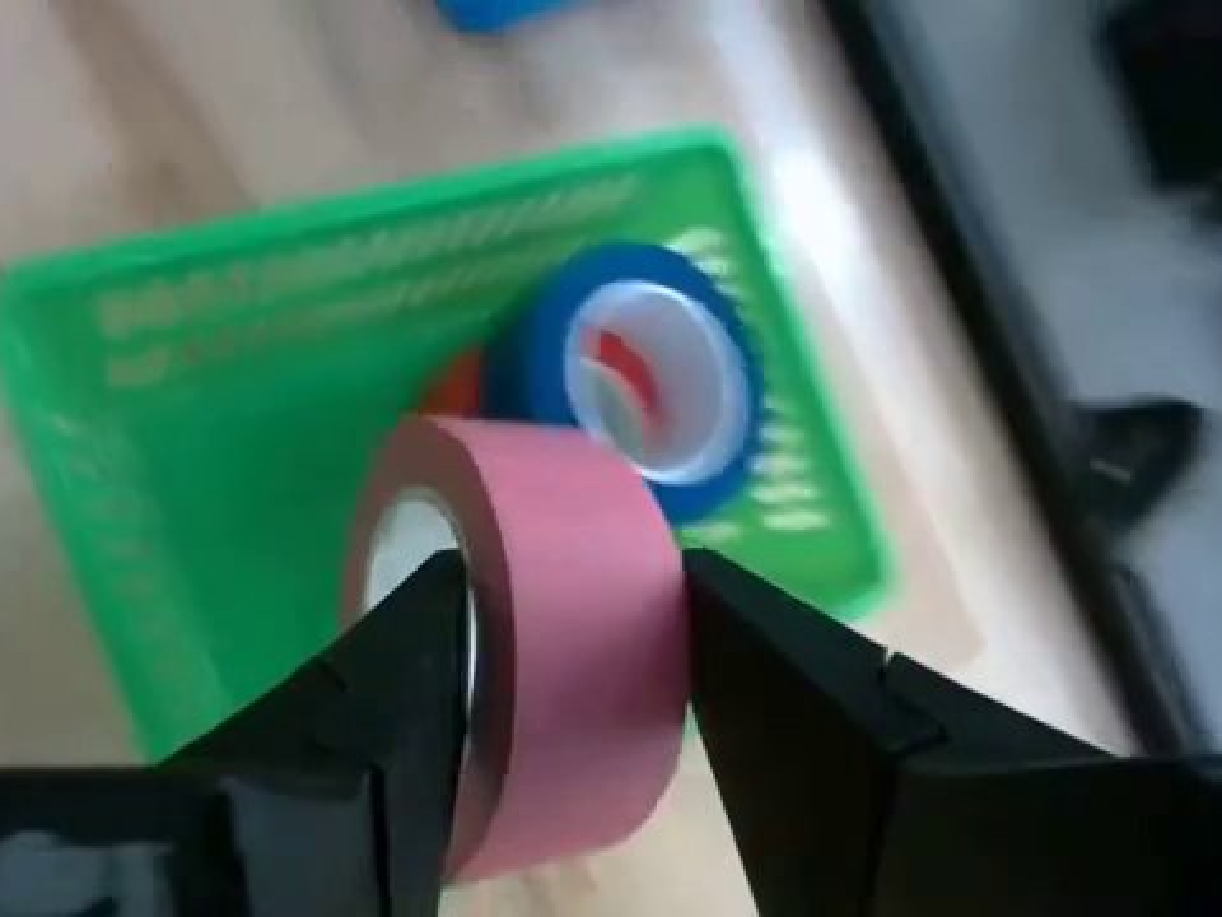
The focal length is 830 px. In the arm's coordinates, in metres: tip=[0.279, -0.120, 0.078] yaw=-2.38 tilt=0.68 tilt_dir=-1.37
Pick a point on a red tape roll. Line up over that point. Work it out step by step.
Red tape roll: pixel (558, 640)
Where the gripper would land: (593, 593)
Gap right in the image ≈ -0.012 m
Gap up in the image ≈ -0.005 m
Image right, in the arm's axes = (cos(yaw), sin(yaw)) = (cos(-2.38), sin(-2.38)) = (-0.724, -0.690)
Image up, in the arm's axes = (-sin(yaw), cos(yaw)) = (0.690, -0.724)
Move = gap right * image right + gap up * image up = -0.012 * (-0.724, -0.690) + (-0.005) * (0.690, -0.724) = (0.005, 0.012) m
Target = tip + move = (0.279, -0.120) + (0.005, 0.012) = (0.284, -0.108) m
Length of the move = sqrt(0.005^2 + 0.012^2) = 0.013 m
Lined up before moving (within 0.02 m)? 0.013 < 0.02, so yes
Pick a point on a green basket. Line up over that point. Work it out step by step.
Green basket: pixel (166, 383)
Where the gripper would land: (593, 593)
Gap right in the image ≈ -0.054 m
Gap up in the image ≈ 0.045 m
Image right, in the arm's axes = (cos(yaw), sin(yaw)) = (cos(-2.38), sin(-2.38)) = (-0.724, -0.690)
Image up, in the arm's axes = (-sin(yaw), cos(yaw)) = (0.690, -0.724)
Move = gap right * image right + gap up * image up = -0.054 * (-0.724, -0.690) + 0.045 * (0.690, -0.724) = (0.070, 0.005) m
Target = tip + move = (0.279, -0.120) + (0.070, 0.005) = (0.349, -0.115) m
Length of the move = sqrt(0.070^2 + 0.005^2) = 0.070 m
Lined up before moving (within 0.02 m)? 0.070 >= 0.02, so no
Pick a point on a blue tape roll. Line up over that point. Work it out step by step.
Blue tape roll: pixel (635, 370)
Where the gripper would land: (593, 593)
Gap right in the image ≈ 0.036 m
Gap up in the image ≈ 0.048 m
Image right, in the arm's axes = (cos(yaw), sin(yaw)) = (cos(-2.38), sin(-2.38)) = (-0.724, -0.690)
Image up, in the arm's axes = (-sin(yaw), cos(yaw)) = (0.690, -0.724)
Move = gap right * image right + gap up * image up = 0.036 * (-0.724, -0.690) + 0.048 * (0.690, -0.724) = (0.007, -0.060) m
Target = tip + move = (0.279, -0.120) + (0.007, -0.060) = (0.286, -0.180) m
Length of the move = sqrt(0.007^2 + (-0.060)^2) = 0.060 m
Lined up before moving (within 0.02 m)? 0.060 >= 0.02, so no
